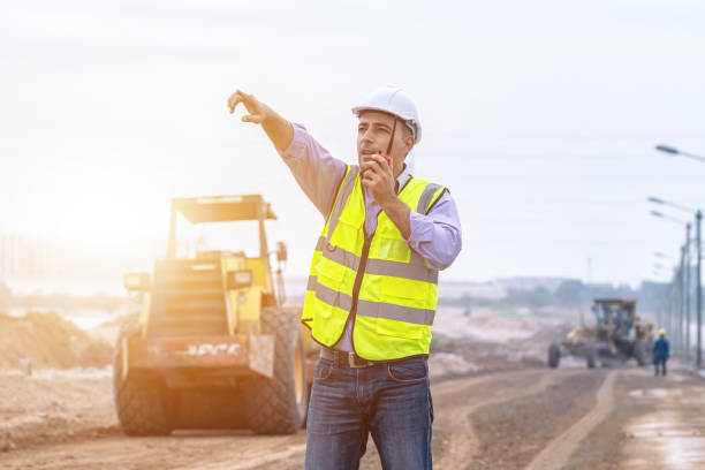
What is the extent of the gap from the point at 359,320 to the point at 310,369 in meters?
11.0

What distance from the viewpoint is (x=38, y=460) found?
1091 centimetres

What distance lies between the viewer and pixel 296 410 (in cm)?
1375

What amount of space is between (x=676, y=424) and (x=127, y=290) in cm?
917

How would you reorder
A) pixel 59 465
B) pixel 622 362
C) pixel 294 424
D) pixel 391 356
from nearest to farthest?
pixel 391 356
pixel 59 465
pixel 294 424
pixel 622 362

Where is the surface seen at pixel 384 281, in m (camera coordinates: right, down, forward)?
(0.12, 0.18, 4.10)

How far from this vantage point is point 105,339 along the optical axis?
106 ft

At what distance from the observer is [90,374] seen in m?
22.5

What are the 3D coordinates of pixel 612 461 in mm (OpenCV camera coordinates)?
(2949, 2570, 12219)

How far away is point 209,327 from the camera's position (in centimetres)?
1366

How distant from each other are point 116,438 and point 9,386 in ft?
14.0

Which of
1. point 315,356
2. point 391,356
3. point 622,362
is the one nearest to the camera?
point 391,356

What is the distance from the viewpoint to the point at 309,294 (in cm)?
429

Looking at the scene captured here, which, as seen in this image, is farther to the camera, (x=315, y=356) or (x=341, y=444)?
(x=315, y=356)

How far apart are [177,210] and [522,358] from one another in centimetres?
4124

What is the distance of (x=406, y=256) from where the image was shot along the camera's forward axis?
412 centimetres

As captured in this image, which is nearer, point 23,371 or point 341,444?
point 341,444

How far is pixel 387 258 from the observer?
411 cm

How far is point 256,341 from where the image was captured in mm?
13148

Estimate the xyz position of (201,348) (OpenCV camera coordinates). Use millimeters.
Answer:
(-1827, 1368, 12977)

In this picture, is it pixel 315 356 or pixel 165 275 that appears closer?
pixel 165 275

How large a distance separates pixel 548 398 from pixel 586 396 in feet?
5.02

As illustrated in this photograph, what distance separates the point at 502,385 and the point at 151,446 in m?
18.4
